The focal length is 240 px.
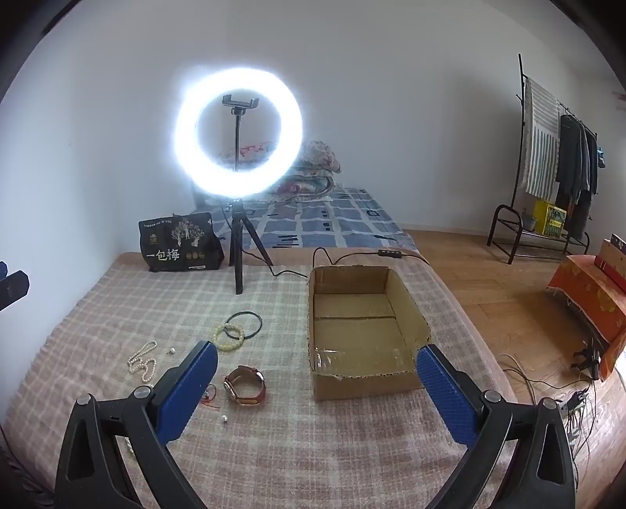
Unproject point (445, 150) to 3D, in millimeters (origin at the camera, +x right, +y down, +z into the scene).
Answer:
(1014, -941, 1495)

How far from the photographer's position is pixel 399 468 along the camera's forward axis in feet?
0.656

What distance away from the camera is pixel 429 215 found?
5.852 feet

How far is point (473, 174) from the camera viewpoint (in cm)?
156.5

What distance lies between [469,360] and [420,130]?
171.0 cm

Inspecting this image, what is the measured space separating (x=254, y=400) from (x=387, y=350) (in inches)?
8.74

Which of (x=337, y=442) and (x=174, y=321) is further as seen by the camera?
(x=174, y=321)

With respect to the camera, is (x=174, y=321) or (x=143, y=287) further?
(x=143, y=287)

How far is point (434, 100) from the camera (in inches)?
50.81

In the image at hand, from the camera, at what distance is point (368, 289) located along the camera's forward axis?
50.4 centimetres

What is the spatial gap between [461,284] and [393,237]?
648 mm

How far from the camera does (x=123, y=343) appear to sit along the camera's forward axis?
344 mm

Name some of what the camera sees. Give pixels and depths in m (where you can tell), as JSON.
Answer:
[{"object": "clothes rack", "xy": [548, 165]}, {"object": "watch", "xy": [246, 385], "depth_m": 0.313}, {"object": "open cardboard box", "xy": [324, 385], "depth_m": 0.271}]

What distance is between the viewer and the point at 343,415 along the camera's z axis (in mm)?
276

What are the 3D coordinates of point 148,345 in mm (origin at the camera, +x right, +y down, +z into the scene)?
(-309, 137, 355)

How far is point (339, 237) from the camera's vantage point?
2.712ft

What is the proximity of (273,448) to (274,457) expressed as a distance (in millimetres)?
13

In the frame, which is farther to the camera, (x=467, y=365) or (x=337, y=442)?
(x=467, y=365)
